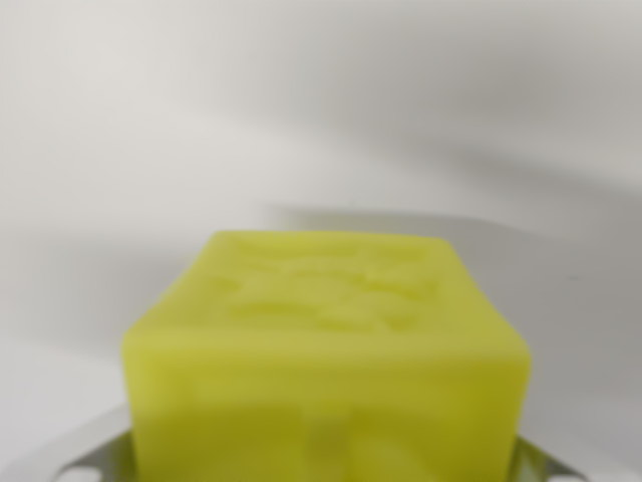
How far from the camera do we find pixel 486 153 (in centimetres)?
13.7

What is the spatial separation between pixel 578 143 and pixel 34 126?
0.145 metres

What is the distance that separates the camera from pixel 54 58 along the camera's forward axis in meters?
0.131

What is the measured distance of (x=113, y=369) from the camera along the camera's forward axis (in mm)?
158

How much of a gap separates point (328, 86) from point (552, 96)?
0.190 ft

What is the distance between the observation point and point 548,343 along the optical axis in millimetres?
152

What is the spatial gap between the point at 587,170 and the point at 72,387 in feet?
0.541

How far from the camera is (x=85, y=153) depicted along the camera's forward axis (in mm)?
138

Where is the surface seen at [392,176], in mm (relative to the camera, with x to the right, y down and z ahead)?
(18, -18, 139)

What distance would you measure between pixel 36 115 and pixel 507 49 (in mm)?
123

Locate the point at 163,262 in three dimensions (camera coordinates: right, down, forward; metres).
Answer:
(-0.048, 0.006, 0.148)

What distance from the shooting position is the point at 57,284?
0.150m

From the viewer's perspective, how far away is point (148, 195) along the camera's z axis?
0.141 metres

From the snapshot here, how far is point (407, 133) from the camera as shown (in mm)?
136

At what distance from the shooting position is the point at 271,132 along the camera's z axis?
0.136 m

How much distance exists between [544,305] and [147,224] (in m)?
0.116

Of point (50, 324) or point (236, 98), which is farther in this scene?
point (50, 324)

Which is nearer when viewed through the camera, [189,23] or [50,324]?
[189,23]

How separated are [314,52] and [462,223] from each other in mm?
61

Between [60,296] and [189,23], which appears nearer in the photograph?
[189,23]

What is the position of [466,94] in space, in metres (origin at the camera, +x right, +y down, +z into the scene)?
(0.036, -0.038, 0.133)
